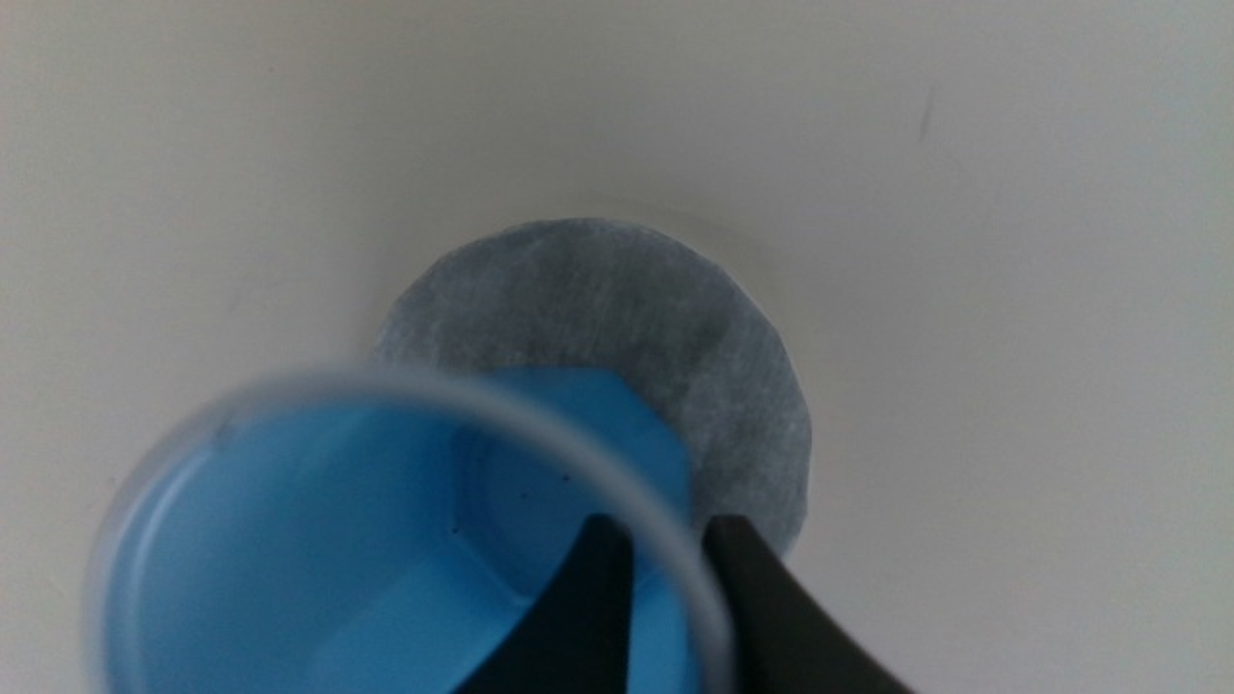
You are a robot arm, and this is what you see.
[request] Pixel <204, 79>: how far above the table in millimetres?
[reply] It's 0 millimeters up.
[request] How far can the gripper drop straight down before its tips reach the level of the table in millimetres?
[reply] The tips are 44 millimeters up.
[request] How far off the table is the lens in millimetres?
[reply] The camera is at 161 millimeters.
